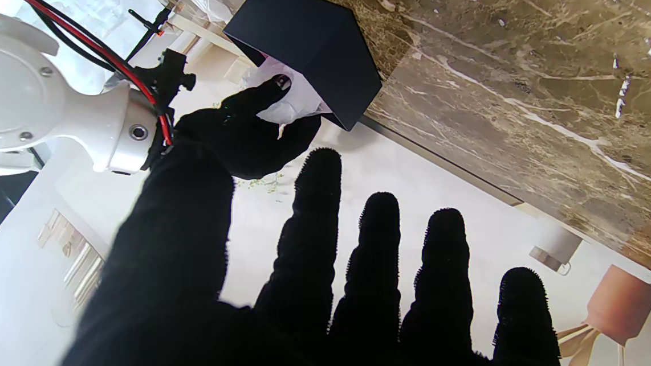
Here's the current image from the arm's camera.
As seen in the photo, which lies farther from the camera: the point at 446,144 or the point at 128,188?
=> The point at 128,188.
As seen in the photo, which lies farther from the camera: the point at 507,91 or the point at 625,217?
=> The point at 625,217.
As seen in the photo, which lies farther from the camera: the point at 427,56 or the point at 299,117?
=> The point at 299,117.
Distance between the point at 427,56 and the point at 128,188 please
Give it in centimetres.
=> 89.1 cm.
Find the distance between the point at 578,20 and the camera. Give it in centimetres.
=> 15.1 cm.
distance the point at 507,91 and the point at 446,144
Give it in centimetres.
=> 20.3 cm.
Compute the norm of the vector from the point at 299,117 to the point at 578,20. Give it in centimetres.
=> 25.1 cm.
